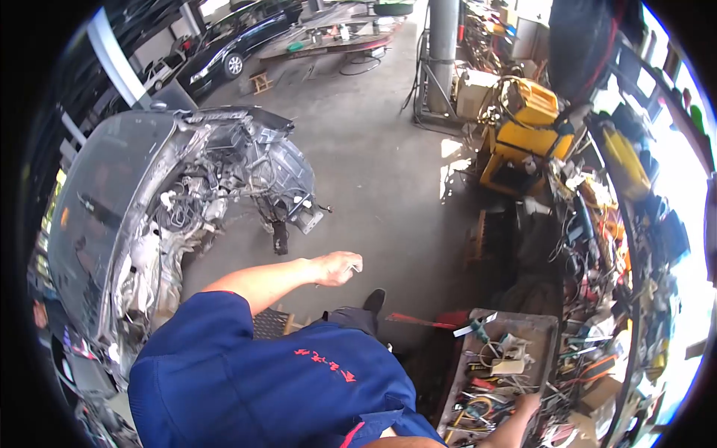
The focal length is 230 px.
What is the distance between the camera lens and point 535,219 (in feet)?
3.830

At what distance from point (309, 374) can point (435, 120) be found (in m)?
2.319

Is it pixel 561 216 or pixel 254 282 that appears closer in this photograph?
pixel 254 282

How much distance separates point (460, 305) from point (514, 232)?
1.959 feet

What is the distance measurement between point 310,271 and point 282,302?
1.232m

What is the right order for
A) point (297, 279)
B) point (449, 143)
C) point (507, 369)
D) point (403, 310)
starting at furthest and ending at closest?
1. point (449, 143)
2. point (403, 310)
3. point (507, 369)
4. point (297, 279)

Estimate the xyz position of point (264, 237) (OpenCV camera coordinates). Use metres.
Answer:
(-0.799, 0.051, 1.555)

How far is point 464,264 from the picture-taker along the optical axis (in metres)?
1.464

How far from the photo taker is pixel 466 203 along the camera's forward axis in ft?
5.256

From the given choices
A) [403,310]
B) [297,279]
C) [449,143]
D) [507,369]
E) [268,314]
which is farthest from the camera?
[449,143]

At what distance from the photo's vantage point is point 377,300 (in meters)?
1.386

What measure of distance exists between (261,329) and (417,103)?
2238mm

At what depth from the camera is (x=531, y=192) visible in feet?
4.633

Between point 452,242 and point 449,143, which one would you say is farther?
point 449,143

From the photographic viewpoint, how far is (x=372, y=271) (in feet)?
5.182

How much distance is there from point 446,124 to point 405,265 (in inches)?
57.07

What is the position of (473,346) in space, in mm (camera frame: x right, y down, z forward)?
(325, 374, 616)

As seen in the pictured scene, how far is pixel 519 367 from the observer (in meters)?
0.520

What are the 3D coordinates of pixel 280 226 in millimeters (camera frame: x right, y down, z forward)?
(-536, -23, 1257)

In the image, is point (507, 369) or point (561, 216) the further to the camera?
point (561, 216)

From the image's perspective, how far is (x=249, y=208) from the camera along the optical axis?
4.383 ft

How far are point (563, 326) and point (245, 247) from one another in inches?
78.31

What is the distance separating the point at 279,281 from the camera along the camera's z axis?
434 millimetres
